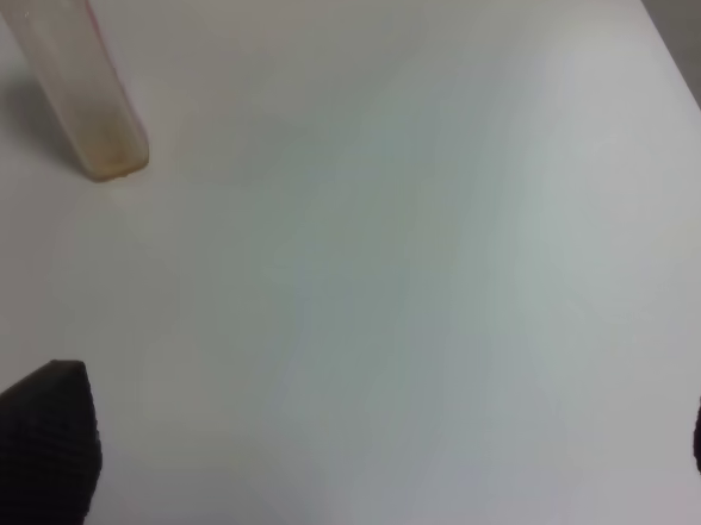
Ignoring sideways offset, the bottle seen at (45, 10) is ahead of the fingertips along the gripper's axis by 283 millimeters.
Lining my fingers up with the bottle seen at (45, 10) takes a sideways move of 161 millimeters left.
